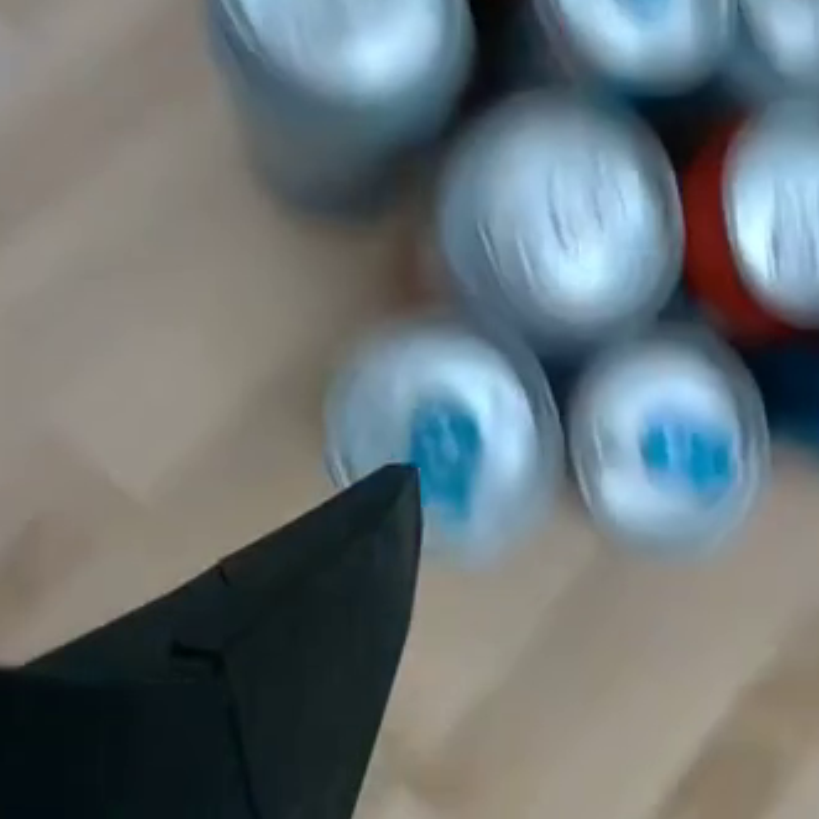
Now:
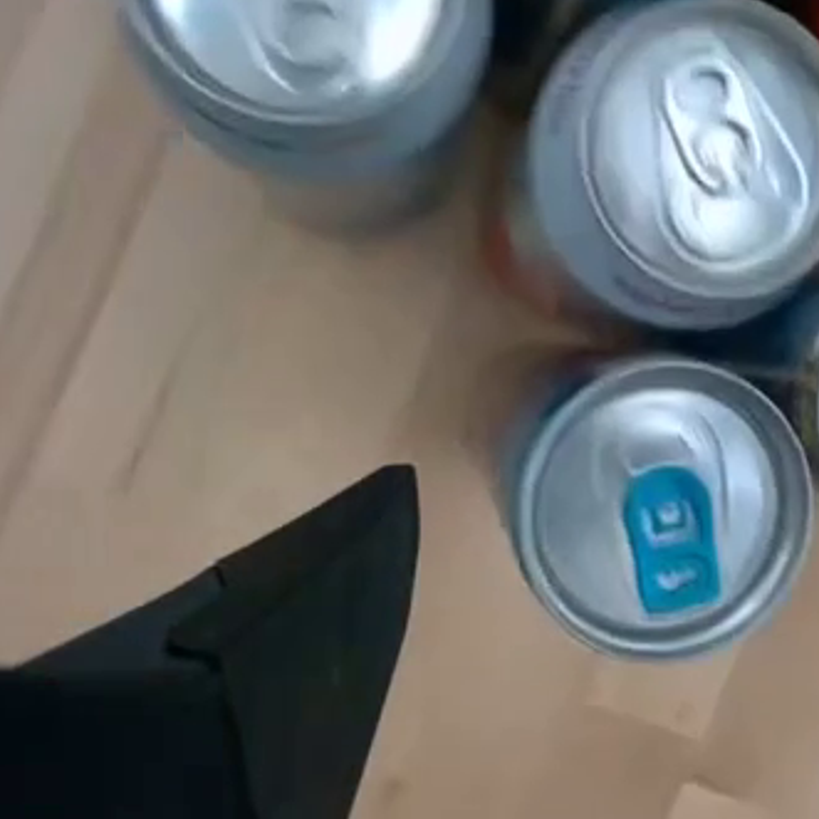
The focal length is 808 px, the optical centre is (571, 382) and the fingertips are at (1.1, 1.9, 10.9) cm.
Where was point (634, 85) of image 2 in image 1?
[537, 157]
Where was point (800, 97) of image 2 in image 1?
[648, 203]
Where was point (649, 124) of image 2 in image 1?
[539, 189]
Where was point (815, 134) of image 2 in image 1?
[651, 236]
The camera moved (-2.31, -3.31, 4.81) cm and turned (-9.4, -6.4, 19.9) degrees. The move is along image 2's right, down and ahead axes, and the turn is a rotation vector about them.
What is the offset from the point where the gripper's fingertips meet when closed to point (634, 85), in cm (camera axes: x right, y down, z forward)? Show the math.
Same point in image 1: (537, 157)
Lens distortion: small
With the camera's turn undone = (537, 157) rotated by (9.4, 6.4, -19.9) degrees = (524, 21)
Disparity in x = 524 - 634 = -110 px
Pixels from centre = 524 - 571 = -47 px
Depth = (focal length · move right - pixels from centre · move ahead) / disparity = (808 · (-2.31) - (-47) · 4.81) / (-110) = (-1866.48 - (-226.07)) / (-110) = -1640.41 / (-110) = 14.9 cm
Right of the camera = (x - centre x) · depth / focal length = (634 - 571) · 14.9 / 808 = 1.2 cm
Down from the camera = (y - centre y) · depth / focal length = (85 - 382) · 14.9 / 808 = -5.5 cm
From the fingertips = (right, down, depth) - fingertips = (1.2, -5.5, 14.9) - (1.1, 1.9, 10.9) = (0.1, -7.4, 4.0) cm
Between the fingers? no
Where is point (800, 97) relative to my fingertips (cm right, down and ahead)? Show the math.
Same point in image 1: (648, 203)
Lens distortion: small
With the camera's turn undone = (648, 203) rotated by (9.4, 6.4, -19.9) degrees = (651, 23)
Disparity in x = 651 - 800 = -149 px
Pixels from centre = 651 - 571 = 80 px
Depth = (focal length · move right - pixels from centre · move ahead) / disparity = (808 · (-2.31) - 80 · 4.81) / (-149) = (-1866.48 - 384.8) / (-149) = -2251.28 / (-149) = 15.1 cm
Right of the camera = (x - centre x) · depth / focal length = (800 - 571) · 15.1 / 808 = 4.3 cm
Down from the camera = (y - centre y) · depth / focal length = (97 - 382) · 15.1 / 808 = -5.3 cm
From the fingertips = (right, down, depth) - fingertips = (4.3, -5.3, 15.1) - (1.1, 1.9, 10.9) = (3.2, -7.2, 4.2) cm
Between the fingers? no
